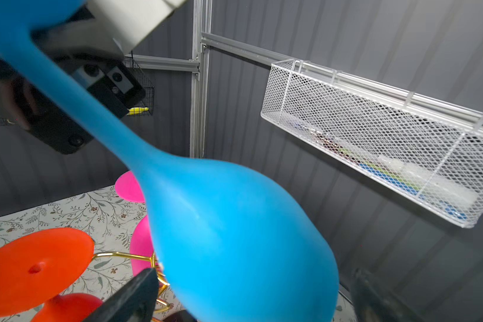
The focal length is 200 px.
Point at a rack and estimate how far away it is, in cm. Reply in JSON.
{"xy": [449, 162], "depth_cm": 25.2}
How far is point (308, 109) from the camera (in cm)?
41.7
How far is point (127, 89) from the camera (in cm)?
14.2
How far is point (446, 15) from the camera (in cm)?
30.5
